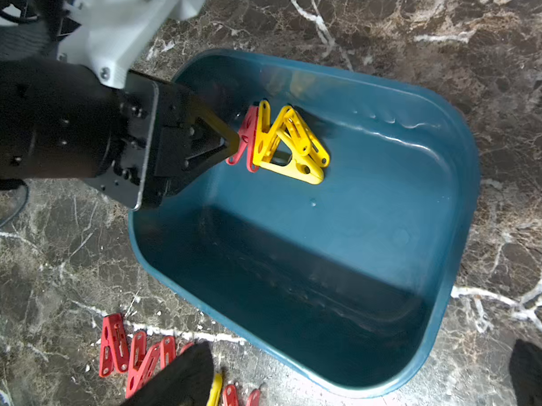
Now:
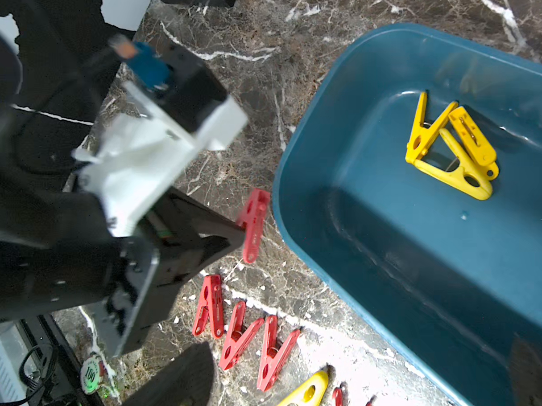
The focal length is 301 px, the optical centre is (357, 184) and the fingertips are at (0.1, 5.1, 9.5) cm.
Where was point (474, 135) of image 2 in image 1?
[298, 131]
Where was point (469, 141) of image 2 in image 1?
[295, 136]
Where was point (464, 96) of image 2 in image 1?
[292, 100]
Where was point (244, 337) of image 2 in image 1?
[144, 364]
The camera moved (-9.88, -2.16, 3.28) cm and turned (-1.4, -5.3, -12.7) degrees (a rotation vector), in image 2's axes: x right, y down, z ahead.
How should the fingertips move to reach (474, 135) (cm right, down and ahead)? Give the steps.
Match in image 1: (298, 131)
Lens distortion: small
Corrected for the turn = (298, 131) rotated by (1.4, 5.3, 12.7) degrees = (340, 116)
Shift in x = 340 − 474 = -134 px
Pixels from centre = 340 − 357 = -17 px
Depth = (focal length × move right − pixels from centre × move ahead) ÷ shift = (301 × (-9.88) − (-17) × 3.28) ÷ (-134) = (-2973.88 − (-55.76)) ÷ (-134) = -2918.12 ÷ (-134) = 21.8 cm
Right of the camera ≈ 8.4 cm
Down from the camera ≈ -3.3 cm
From the fingertips = (right, down, depth) − fingertips = (8.4, -3.3, 21.8) − (0.1, 5.1, 9.5) = (8.3, -8.4, 12.3) cm
Would the fingertips close on that exact spot? no
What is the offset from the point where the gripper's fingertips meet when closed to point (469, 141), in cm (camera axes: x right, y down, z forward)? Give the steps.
Match in image 1: (295, 136)
Lens distortion: small
Corrected for the turn = (295, 136) rotated by (1.4, 5.3, 12.7) degrees = (336, 120)
Shift in x = 336 − 469 = -133 px
Pixels from centre = 336 − 357 = -21 px
Depth = (focal length × move right − pixels from centre × move ahead) ÷ shift = (301 × (-9.88) − (-21) × 3.28) ÷ (-133) = (-2973.88 − (-68.88)) ÷ (-133) = -2905 ÷ (-133) = 21.8 cm
Right of the camera ≈ 8.1 cm
Down from the camera ≈ -2.9 cm
From the fingertips = (right, down, depth) − fingertips = (8.1, -2.9, 21.8) − (0.1, 5.1, 9.5) = (8.0, -8.0, 12.3) cm
Would the fingertips close on that exact spot? no
